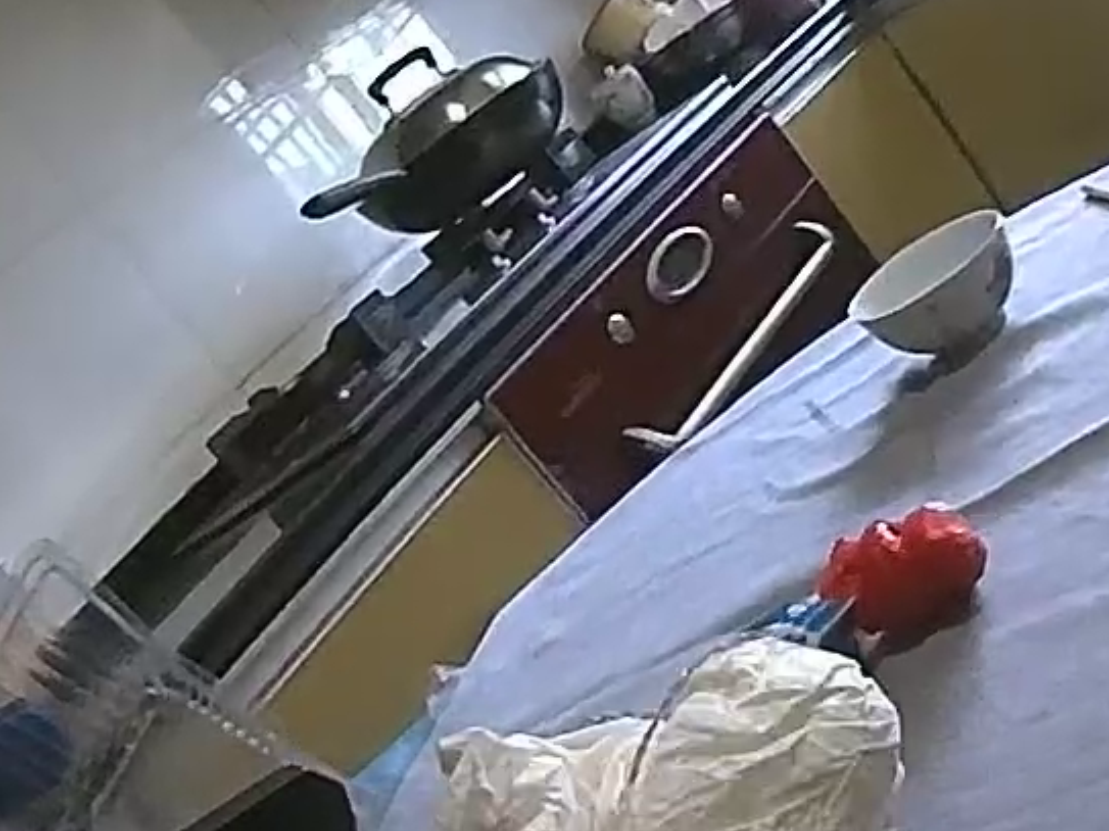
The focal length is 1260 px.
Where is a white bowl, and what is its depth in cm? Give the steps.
Position in the image: (932, 303)
Edge pixels: (877, 336), (1012, 255)
Apparent span = √((1012 - 877)² + (336 - 255)²) = 157 px
True span ≈ 9.8 cm
Depth = focal length · true span / apparent span = 1260 · 9.8 / 157 = 78.6 cm
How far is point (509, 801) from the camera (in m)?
0.113
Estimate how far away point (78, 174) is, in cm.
138.4
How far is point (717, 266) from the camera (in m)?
1.230
